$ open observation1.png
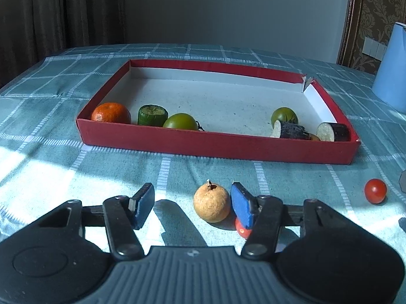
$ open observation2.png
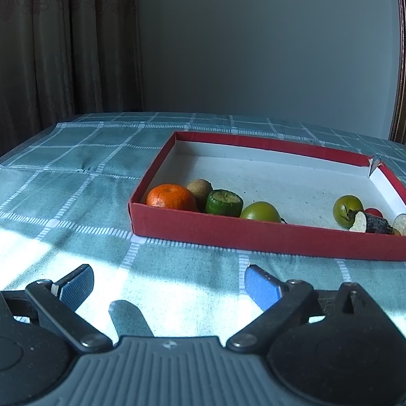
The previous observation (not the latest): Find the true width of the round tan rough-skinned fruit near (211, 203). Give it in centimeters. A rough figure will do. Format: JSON {"result_cm": 3}
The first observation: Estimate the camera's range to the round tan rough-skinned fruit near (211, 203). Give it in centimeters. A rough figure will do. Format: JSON {"result_cm": 15}
